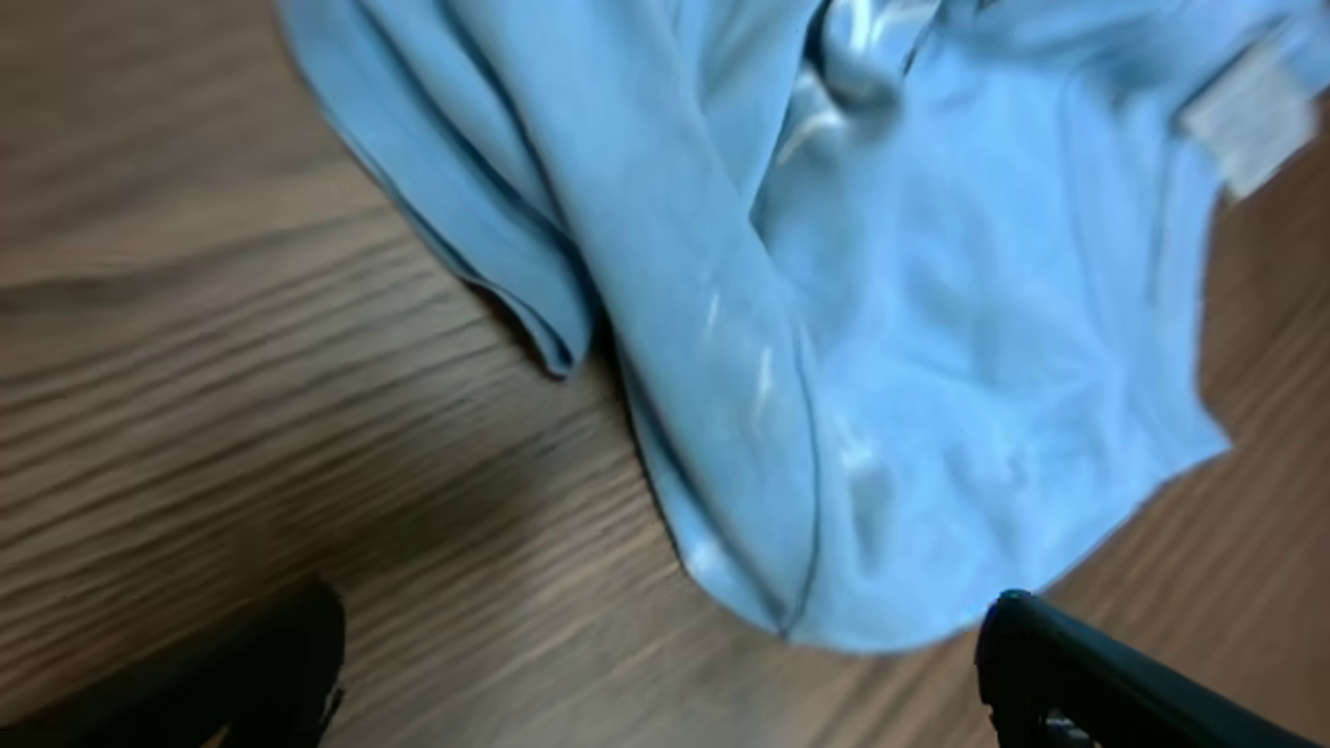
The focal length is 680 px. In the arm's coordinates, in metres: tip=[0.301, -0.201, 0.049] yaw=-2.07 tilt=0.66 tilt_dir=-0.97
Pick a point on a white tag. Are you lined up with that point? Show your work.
White tag: at (1249, 117)
Going straight down, the gripper lands at: (575, 558)
Offset right in the picture ≈ 0.244 m
Offset up in the picture ≈ 0.146 m
Picture right, in the arm's axes = (cos(yaw), sin(yaw)) = (cos(-2.07), sin(-2.07)) = (-0.479, -0.878)
Picture up, in the arm's axes = (-sin(yaw), cos(yaw)) = (0.878, -0.479)
Move = offset right × picture right + offset up × picture up = 0.244 × (-0.479, -0.878) + 0.146 × (0.878, -0.479) = (0.011, -0.284) m
New position = tip + move = (0.301, -0.201) + (0.011, -0.284) = (0.312, -0.485) m
Distance to move = √(0.011² + (-0.284)²) = 0.284 m
Lined up (within 0.02 m)? 0.284 ≥ 0.02, so no
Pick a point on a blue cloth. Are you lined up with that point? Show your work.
Blue cloth: at (865, 196)
Going straight down, the gripper lands at: (575, 558)
Offset right in the picture ≈ 0.065 m
Offset up in the picture ≈ 0.086 m
Picture right, in the arm's axes = (cos(yaw), sin(yaw)) = (cos(-2.07), sin(-2.07)) = (-0.479, -0.878)
Picture up, in the arm's axes = (-sin(yaw), cos(yaw)) = (0.878, -0.479)
Move = offset right × picture right + offset up × picture up = 0.065 × (-0.479, -0.878) + 0.086 × (0.878, -0.479) = (0.044, -0.098) m
New position = tip + move = (0.301, -0.201) + (0.044, -0.098) = (0.345, -0.299) m
Distance to move = √(0.044² + (-0.098)²) = 0.107 m
Lined up (within 0.02 m)? 0.107 ≥ 0.02, so no
